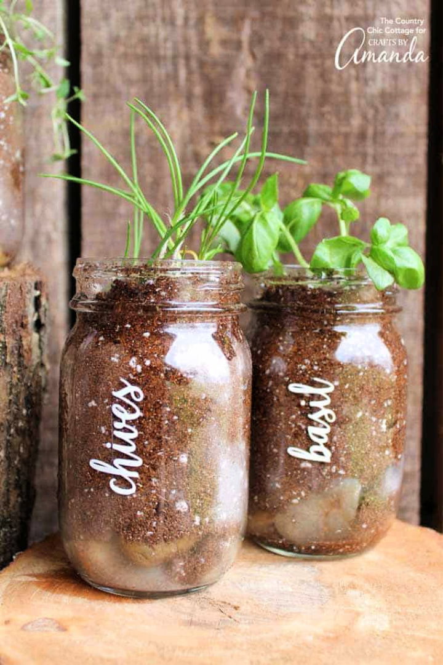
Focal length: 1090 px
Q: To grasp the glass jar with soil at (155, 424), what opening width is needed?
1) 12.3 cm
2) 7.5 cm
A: 2) 7.5 cm
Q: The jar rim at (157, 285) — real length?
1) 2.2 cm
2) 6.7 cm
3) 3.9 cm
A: 2) 6.7 cm
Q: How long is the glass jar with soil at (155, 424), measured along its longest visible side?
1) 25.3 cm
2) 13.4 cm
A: 2) 13.4 cm
